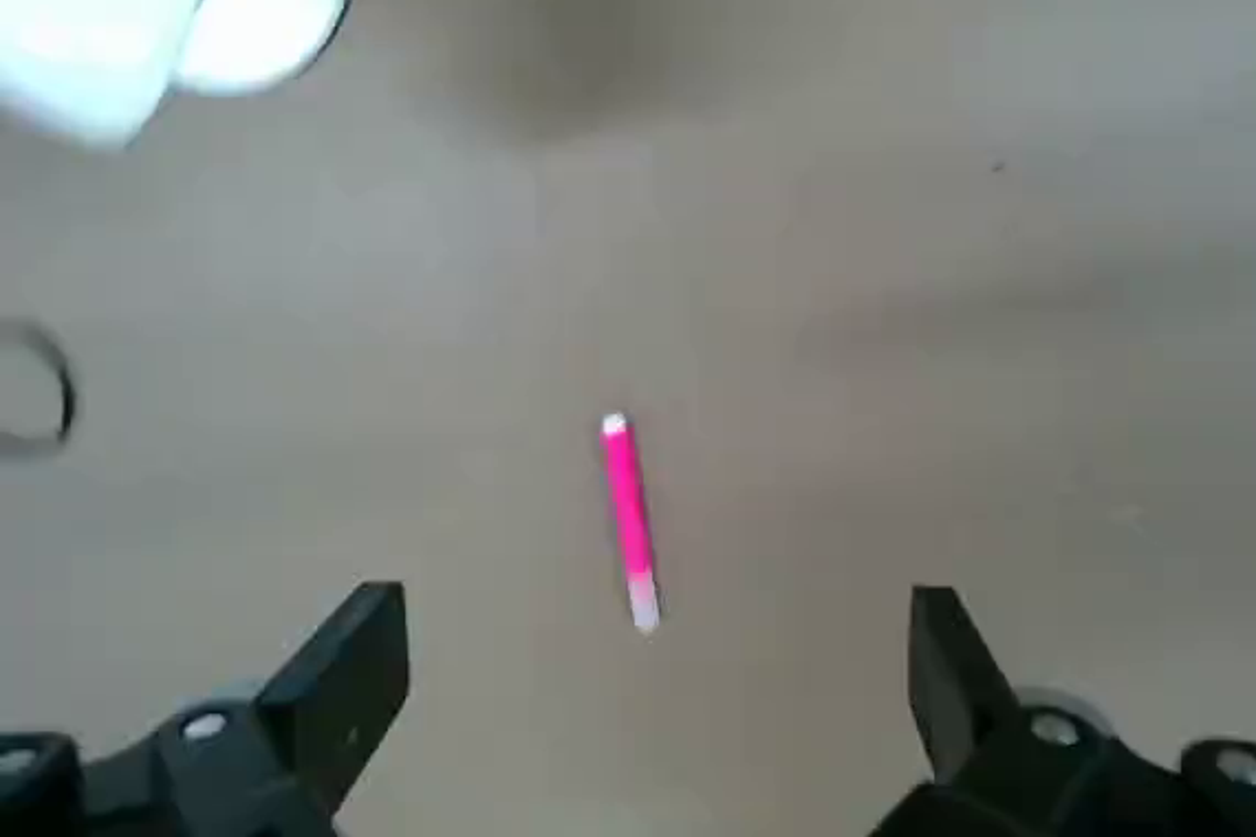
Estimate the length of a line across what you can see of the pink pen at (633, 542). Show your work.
True span ≈ 14.0 cm
Edge pixels: (613, 415), (648, 633)
Apparent span = √((648 − 613)² + (633 − 415)²) = 221 px
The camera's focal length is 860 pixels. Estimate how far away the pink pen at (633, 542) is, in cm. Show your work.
Depth = focal length × true span / apparent span = 860 × 14.0 / 221 = 54.5 cm
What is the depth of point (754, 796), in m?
0.552
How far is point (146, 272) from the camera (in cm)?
50.1
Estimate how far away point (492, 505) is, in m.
0.522
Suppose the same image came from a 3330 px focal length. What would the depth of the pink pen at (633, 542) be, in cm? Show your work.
Depth = focal length × true span / apparent span = 3330 × 14.0 / 221 = 211.0 cm
